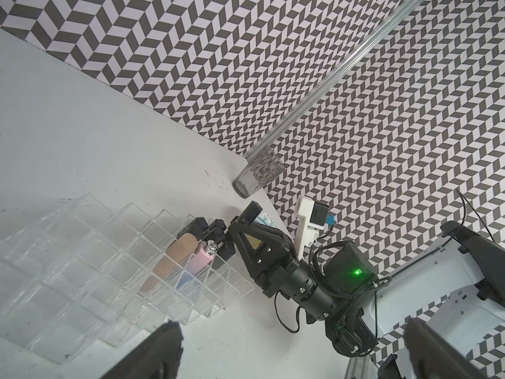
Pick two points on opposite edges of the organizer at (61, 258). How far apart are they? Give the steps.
Physical span ≈ 16.0 cm
Opposite edges: (70, 204), (115, 346)
Span in the image = √((115 - 70)² + (346 - 204)²) = 149 px
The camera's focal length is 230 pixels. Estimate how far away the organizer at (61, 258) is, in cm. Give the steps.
Depth = focal length · physical span / span in the image = 230 · 16.0 / 149 = 24.7 cm
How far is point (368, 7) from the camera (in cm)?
72.0
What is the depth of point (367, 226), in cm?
77.8
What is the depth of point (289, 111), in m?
0.88
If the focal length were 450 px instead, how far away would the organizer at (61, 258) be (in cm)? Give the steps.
Depth = focal length · physical span / span in the image = 450 · 16.0 / 149 = 48.3 cm
